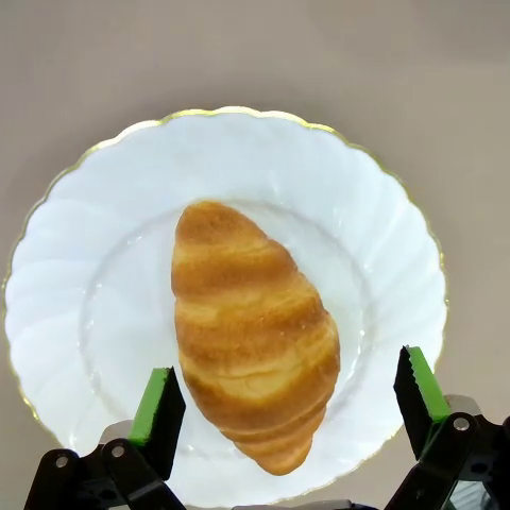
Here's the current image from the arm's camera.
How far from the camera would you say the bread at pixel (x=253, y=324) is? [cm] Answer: Depth: 13.9 centimetres.
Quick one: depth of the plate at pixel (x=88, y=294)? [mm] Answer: I'd estimate 154 millimetres.
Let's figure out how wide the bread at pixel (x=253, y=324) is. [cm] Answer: About 6.3 centimetres across.
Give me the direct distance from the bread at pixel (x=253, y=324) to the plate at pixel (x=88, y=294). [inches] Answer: roughly 2.9 inches
